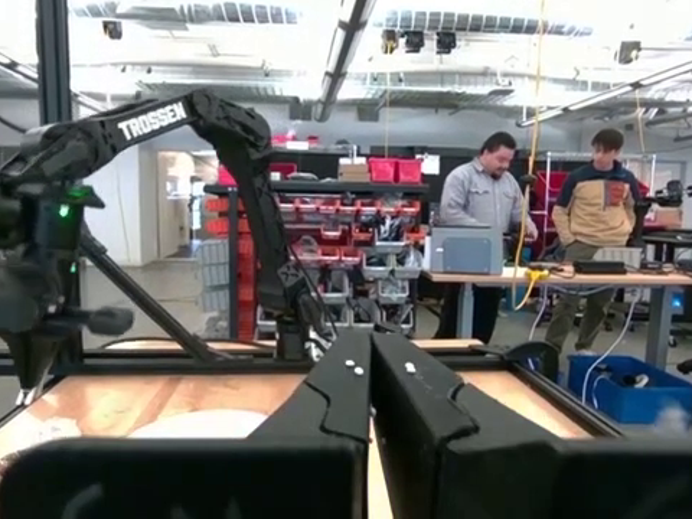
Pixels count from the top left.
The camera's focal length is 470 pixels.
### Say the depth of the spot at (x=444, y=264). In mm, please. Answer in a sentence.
The camera is separated from the spot at (x=444, y=264) by 2243 mm.

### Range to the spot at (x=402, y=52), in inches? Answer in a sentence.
The spot at (x=402, y=52) has a depth from the camera of 170.3 in.

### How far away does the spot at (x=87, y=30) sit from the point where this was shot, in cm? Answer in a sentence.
Seen from the camera, the spot at (x=87, y=30) lies at a depth of 371.3 cm.

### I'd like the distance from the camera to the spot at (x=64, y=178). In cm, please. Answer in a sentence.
The spot at (x=64, y=178) appears at a camera distance of 45.2 cm.

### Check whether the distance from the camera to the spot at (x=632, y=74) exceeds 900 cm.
Nope

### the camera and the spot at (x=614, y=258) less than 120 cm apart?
Nope

